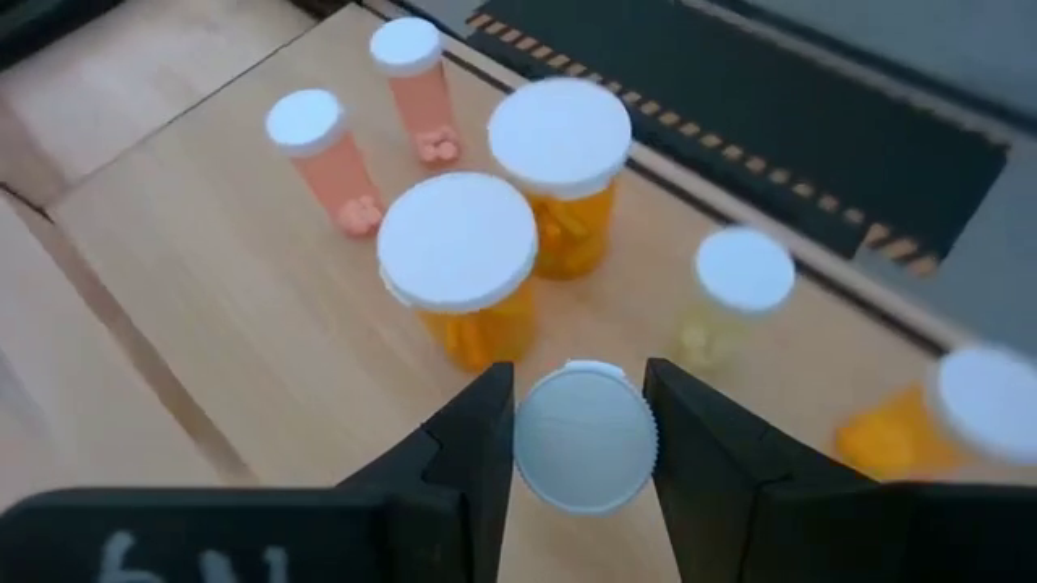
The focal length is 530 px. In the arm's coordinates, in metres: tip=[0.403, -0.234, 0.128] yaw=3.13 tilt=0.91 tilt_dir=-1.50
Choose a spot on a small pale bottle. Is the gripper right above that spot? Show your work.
Small pale bottle: at (308, 119)
Where the gripper would land: (576, 383)
Offset right in the picture ≈ -0.087 m
Offset up in the picture ≈ 0.105 m
Picture right, in the arm's axes = (cos(yaw), sin(yaw)) = (cos(3.13), sin(3.13)) = (-1.000, 0.012)
Picture up, in the arm's axes = (-sin(yaw), cos(yaw)) = (-0.012, -1.000)
Move = offset right × picture right + offset up × picture up = -0.087 × (-1.000, 0.012) + 0.105 × (-0.012, -1.000) = (0.086, -0.106) m
New position = tip + move = (0.403, -0.234) + (0.086, -0.106) = (0.489, -0.340) m
Length of the move = √(0.086² + (-0.106)²) = 0.136 m
Lined up (within 0.02 m)? 0.136 ≥ 0.02, so no
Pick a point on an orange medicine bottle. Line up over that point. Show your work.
Orange medicine bottle: at (559, 122)
Where the gripper would land: (576, 383)
Offset right in the picture ≈ -0.001 m
Offset up in the picture ≈ 0.091 m
Picture right, in the arm's axes = (cos(yaw), sin(yaw)) = (cos(3.13), sin(3.13)) = (-1.000, 0.012)
Picture up, in the arm's axes = (-sin(yaw), cos(yaw)) = (-0.012, -1.000)
Move = offset right × picture right + offset up × picture up = -0.001 × (-1.000, 0.012) + 0.091 × (-0.012, -1.000) = (0.000, -0.091) m
New position = tip + move = (0.403, -0.234) + (0.000, -0.091) = (0.403, -0.325) m
Length of the move = √(0.000² + (-0.091)²) = 0.091 m
Lined up already (within 0.02 m)? 0.091 ≥ 0.02, so no
